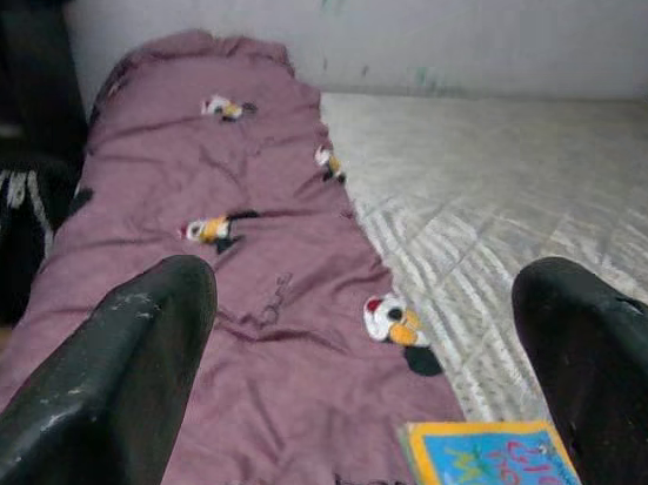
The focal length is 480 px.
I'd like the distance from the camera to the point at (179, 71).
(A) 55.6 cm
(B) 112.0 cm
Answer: B
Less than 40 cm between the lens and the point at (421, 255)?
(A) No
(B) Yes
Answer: A
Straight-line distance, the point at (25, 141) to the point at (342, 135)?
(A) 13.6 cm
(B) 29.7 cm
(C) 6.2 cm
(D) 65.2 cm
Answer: D
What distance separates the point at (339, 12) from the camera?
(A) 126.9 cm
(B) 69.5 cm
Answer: A
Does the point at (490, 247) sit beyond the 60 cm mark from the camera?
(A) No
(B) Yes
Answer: B
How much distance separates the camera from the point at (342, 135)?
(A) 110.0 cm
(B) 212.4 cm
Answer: A
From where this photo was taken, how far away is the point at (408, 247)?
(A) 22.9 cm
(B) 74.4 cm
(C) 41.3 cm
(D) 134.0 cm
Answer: B
